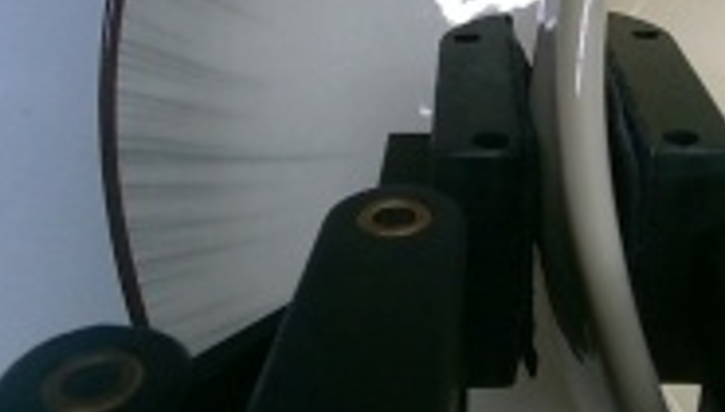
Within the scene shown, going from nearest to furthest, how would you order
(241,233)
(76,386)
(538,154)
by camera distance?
1. (76,386)
2. (538,154)
3. (241,233)

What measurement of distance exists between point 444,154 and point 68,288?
6.3 centimetres

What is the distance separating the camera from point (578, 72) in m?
0.077

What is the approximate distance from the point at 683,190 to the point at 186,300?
0.056 metres

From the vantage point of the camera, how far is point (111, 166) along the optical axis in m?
0.095

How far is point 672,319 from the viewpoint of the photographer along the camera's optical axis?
3.17 inches

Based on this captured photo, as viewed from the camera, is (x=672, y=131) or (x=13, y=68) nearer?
(x=672, y=131)

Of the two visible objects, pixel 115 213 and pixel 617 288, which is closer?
pixel 617 288

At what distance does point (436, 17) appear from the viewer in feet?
0.410

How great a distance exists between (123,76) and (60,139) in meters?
0.032

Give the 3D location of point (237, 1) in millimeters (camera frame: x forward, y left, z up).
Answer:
(111, 16, 26)

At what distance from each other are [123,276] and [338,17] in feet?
0.159

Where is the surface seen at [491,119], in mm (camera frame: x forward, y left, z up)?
(88, -14, 9)

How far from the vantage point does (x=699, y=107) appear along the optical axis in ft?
0.266

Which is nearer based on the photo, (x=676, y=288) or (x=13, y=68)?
(x=676, y=288)

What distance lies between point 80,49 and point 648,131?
8.5 centimetres

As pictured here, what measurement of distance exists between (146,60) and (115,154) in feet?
0.039

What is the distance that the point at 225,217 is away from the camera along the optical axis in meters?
0.109

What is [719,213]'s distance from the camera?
0.076 m

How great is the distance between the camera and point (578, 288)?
78 millimetres

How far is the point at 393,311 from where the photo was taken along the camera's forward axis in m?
0.067

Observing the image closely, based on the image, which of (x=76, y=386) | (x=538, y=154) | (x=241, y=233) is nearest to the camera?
(x=76, y=386)

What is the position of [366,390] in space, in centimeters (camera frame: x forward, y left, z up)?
(6.0, -0.1, -1.2)
